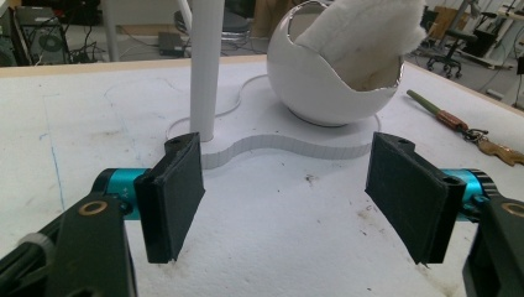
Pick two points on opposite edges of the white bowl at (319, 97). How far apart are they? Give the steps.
True size ≈ 12.5 cm
Opposite edges: (273, 34), (381, 108)
Size in pixels = √((381 - 273)² + (108 - 34)²) = 131 px
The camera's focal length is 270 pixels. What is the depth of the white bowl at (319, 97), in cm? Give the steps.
Depth = focal length · true size / size in pixels = 270 · 12.5 / 131 = 25.8 cm
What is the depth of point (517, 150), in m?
0.359
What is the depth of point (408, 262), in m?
0.183
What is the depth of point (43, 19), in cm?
121.8
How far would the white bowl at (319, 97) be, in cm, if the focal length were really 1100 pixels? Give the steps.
Depth = focal length · true size / size in pixels = 1100 · 12.5 / 131 = 105.0 cm
